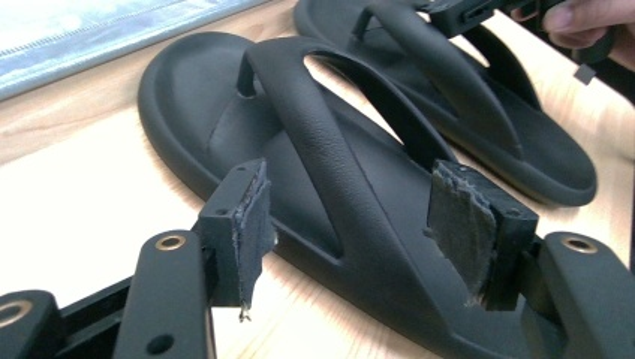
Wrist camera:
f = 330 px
Input: what is distance of the spot at pixel (292, 299) to the camera
1: 19 inches 2: 11 inches 3: 7 inches 4: 4 inches
Output: 3: 7 inches
Input: Does the spot at pixel (23, 96) lie farther from the camera than the spot at pixel (604, 302)?
1: Yes 2: No
Output: 1: Yes
Input: For this image, determine the depth of the spot at pixel (24, 237).
1: 6 inches 2: 10 inches
Output: 1: 6 inches
Input: How far is the spot at pixel (205, 186) from me, looking through this camera?
1: 12 inches 2: 2 inches 3: 7 inches 4: 4 inches
Output: 3: 7 inches
Input: Need depth of the spot at pixel (271, 320) from the camera.
1: 6 inches 2: 10 inches
Output: 1: 6 inches
Input: Distance of the spot at pixel (322, 72) relative to the spot at pixel (292, 299)?
1: 7 inches 2: 11 inches
Output: 1: 7 inches
Input: Does the gap between the lens and the spot at pixel (322, 72) exceed 4.2 inches?
1: No 2: Yes
Output: 2: Yes
Input: How far does the spot at pixel (271, 320) sit from the spot at pixel (23, 96)?
1: 4 inches 2: 7 inches
Output: 2: 7 inches
